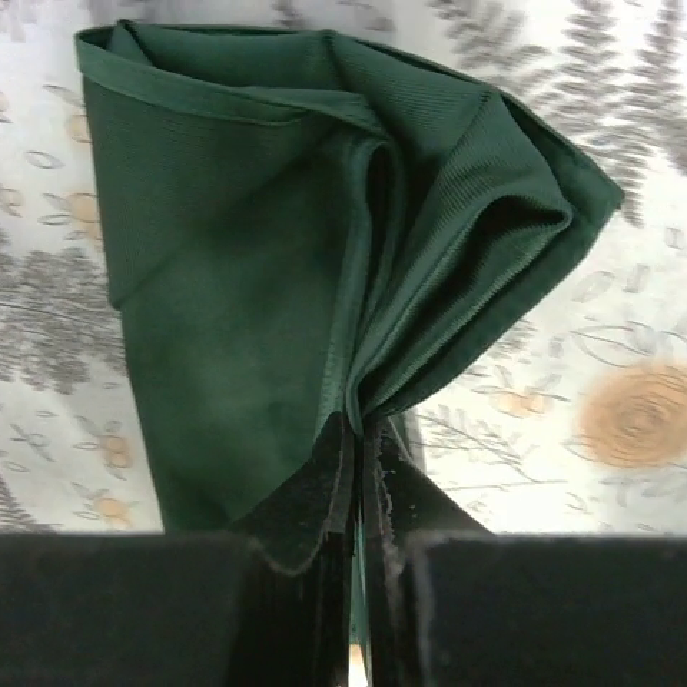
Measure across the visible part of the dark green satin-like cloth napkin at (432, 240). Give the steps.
Actual span: about 14.3 cm
Edge pixels: (109, 283), (607, 218)
Span in the image = sqrt((607 - 109)^2 + (283 - 218)^2) = 502 px
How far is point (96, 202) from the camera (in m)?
0.188
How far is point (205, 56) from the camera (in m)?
0.153
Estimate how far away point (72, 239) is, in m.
0.196
